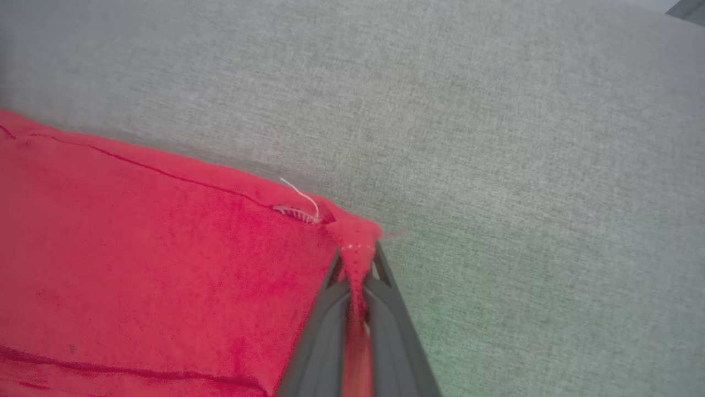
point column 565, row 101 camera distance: 0.146 m.
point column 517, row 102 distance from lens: 0.146 m.
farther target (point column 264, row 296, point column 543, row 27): Point column 543, row 27.
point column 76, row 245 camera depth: 0.127 m.
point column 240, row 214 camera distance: 0.128 m.
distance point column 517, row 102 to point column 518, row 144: 0.025 m.
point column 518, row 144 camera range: 0.140 m.
